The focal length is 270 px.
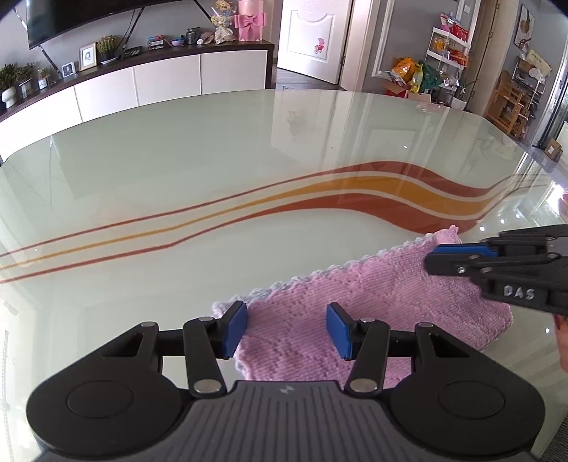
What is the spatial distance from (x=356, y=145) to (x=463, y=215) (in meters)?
0.185

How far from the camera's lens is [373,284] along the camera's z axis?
184mm

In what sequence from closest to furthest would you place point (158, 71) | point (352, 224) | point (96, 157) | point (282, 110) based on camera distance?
point (352, 224), point (96, 157), point (282, 110), point (158, 71)

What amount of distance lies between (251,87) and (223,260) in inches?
60.88

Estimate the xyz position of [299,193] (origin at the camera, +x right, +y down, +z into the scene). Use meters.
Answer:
(0.015, -0.061, 0.282)

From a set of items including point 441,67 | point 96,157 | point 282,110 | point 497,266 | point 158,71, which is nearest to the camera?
point 497,266

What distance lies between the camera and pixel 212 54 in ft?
3.821

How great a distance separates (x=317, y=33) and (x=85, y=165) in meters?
2.563

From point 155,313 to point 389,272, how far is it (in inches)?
7.04

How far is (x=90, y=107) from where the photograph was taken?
1129mm

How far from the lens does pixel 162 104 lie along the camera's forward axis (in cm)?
43.3

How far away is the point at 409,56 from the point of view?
1.724 m

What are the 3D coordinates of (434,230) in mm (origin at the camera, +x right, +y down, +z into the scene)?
(168, -22, 269)

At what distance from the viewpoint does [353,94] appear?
1.792 ft

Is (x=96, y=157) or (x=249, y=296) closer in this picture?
(x=249, y=296)

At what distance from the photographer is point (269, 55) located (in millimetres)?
1258

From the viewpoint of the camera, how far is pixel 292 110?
0.432 m

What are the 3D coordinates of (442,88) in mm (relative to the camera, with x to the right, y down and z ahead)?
(1517, -1565, 1903)

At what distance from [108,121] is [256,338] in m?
0.505

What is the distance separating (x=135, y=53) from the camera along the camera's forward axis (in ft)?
3.735

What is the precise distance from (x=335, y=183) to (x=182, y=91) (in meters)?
1.468

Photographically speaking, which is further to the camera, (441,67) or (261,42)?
(441,67)

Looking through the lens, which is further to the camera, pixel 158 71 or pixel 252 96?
pixel 158 71
